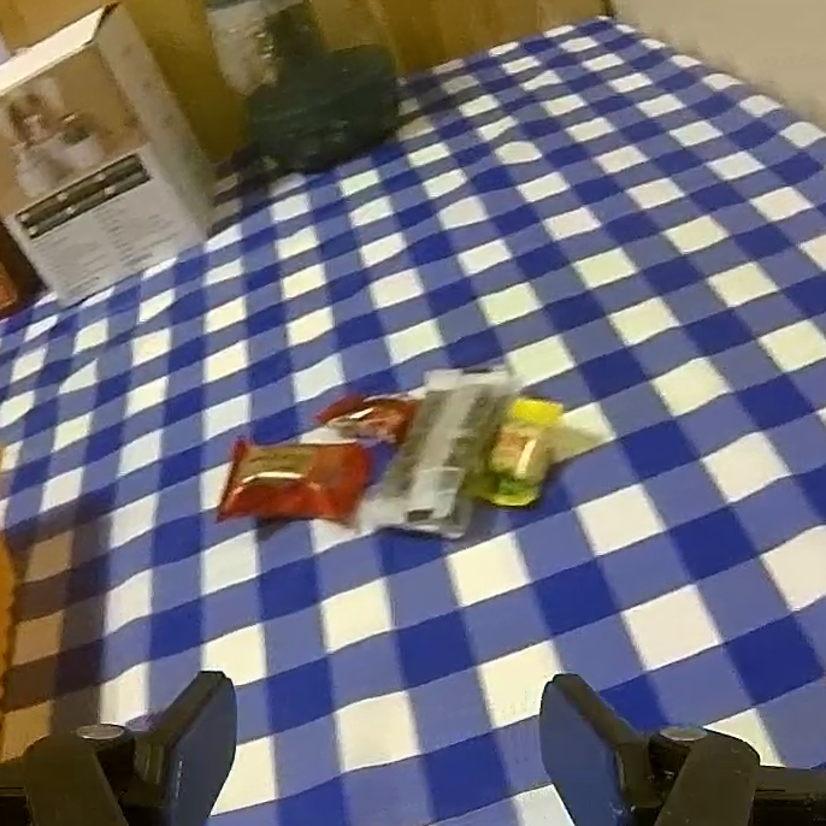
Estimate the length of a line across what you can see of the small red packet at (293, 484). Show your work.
Real size ≈ 3.3 cm
Endpoints: (293, 518), (295, 444)
Size in pixels = √((295 − 293)² + (518 − 444)²) = 74 px
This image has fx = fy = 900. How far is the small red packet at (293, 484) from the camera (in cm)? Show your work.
Distance = focal length × real size ÷ size in pixels = 900 × 3.3 ÷ 74 = 40.1 cm
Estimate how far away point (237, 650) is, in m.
0.366
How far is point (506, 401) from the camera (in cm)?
39.0
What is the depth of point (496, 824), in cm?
27.2
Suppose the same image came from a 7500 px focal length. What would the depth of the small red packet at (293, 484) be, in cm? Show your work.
Distance = focal length × real size ÷ size in pixels = 7500 × 3.3 ÷ 74 = 334.5 cm
